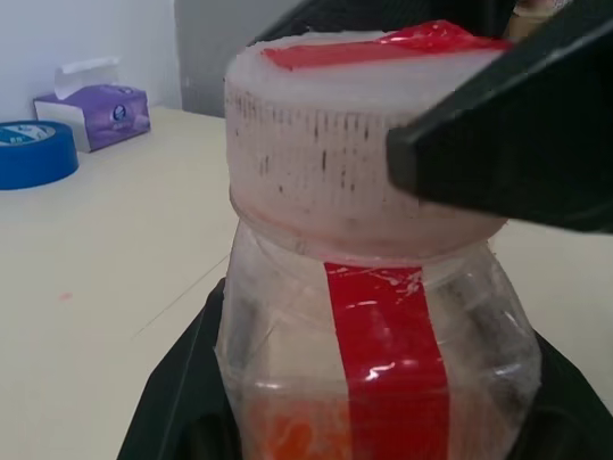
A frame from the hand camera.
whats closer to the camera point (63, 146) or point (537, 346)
point (537, 346)
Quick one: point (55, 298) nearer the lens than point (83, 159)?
yes
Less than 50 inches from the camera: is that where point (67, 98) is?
yes
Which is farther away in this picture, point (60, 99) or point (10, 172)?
point (60, 99)
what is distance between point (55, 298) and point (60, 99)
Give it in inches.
15
